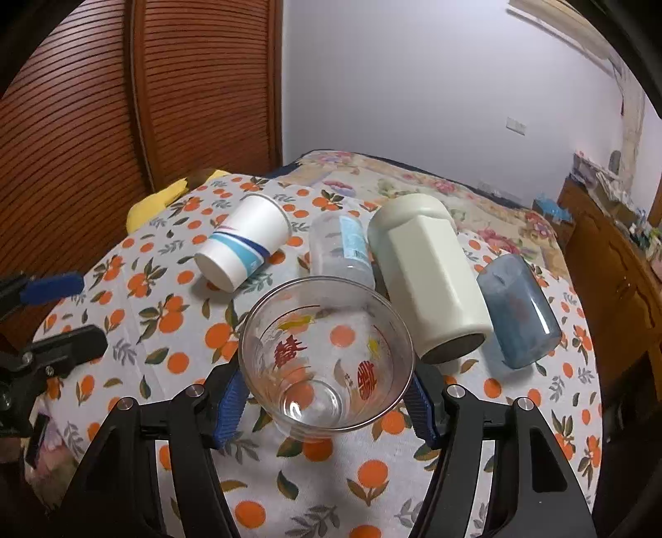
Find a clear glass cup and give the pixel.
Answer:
(327, 360)

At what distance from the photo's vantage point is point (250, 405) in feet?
0.535

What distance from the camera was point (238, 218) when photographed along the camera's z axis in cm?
22.6

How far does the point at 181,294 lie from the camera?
232 mm

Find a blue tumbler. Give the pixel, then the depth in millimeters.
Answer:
[517, 311], 176 millimeters

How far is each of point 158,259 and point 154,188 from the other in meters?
0.575

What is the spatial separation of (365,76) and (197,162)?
61.53 inches

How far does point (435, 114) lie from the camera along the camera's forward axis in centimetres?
152.7

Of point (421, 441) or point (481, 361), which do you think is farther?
point (481, 361)

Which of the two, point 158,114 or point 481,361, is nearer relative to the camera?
point 481,361

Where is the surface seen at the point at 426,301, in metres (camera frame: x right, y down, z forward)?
(0.071, 0.018, 0.165)

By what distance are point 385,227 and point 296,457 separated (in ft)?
0.643

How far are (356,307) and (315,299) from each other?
0.065ft

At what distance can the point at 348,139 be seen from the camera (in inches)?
76.92

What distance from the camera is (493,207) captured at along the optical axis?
1026 mm

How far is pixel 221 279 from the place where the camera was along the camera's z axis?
217mm

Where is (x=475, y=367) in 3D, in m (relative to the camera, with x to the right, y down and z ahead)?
(0.137, 0.084, 0.189)

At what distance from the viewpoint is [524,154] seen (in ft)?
4.493

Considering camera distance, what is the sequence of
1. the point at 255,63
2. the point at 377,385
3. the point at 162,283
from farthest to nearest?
the point at 255,63
the point at 162,283
the point at 377,385

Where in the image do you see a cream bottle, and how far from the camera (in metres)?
[430,277], 0.171 metres
